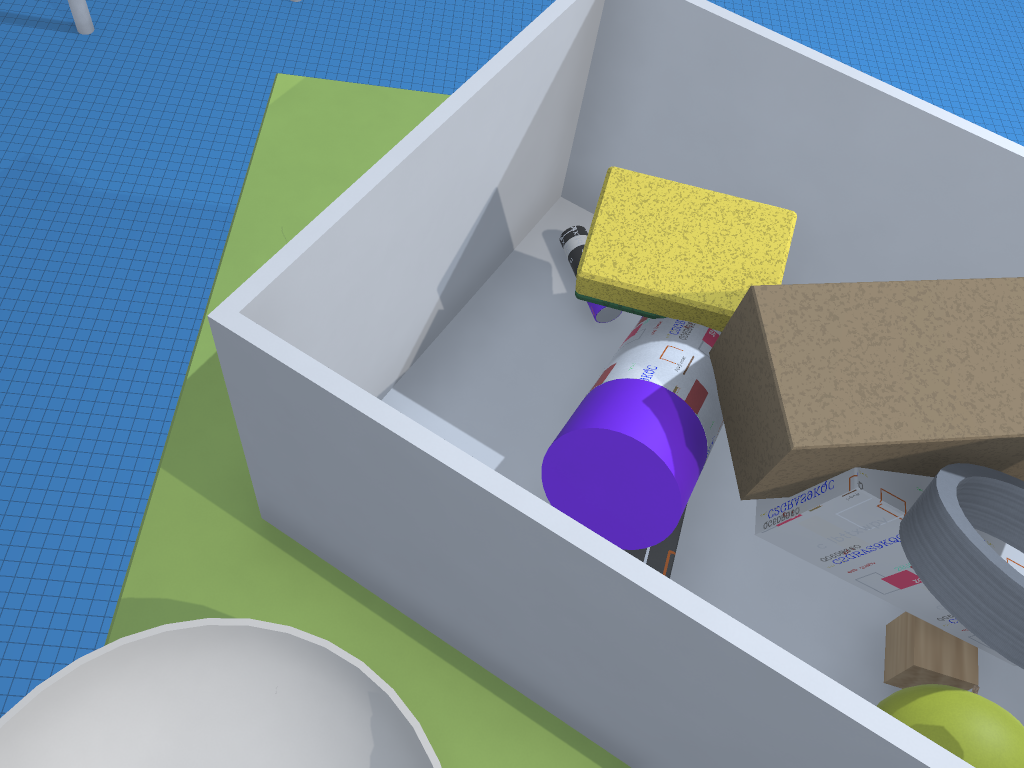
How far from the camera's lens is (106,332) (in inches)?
49.74

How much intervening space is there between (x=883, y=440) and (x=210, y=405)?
34.2 cm

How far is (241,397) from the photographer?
0.358 meters

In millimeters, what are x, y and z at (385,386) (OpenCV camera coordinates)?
(-70, 1, 499)

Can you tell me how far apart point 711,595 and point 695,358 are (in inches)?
5.39

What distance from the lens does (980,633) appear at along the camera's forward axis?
29.8 cm

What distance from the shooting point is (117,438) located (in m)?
1.177

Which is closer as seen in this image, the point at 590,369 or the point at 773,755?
the point at 773,755

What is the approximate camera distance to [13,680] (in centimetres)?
100.2

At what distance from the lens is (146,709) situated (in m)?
0.386

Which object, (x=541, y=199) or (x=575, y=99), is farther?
(x=541, y=199)

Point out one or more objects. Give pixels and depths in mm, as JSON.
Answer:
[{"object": "cube", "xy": [927, 655], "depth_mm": 427}]

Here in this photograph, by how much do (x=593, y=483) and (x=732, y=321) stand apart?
0.296 feet

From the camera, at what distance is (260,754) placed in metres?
0.395

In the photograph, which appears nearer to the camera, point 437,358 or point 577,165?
point 437,358

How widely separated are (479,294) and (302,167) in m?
0.155

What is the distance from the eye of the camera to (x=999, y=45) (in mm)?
1912

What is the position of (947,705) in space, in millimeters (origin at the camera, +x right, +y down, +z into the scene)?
(182, 134, 376)
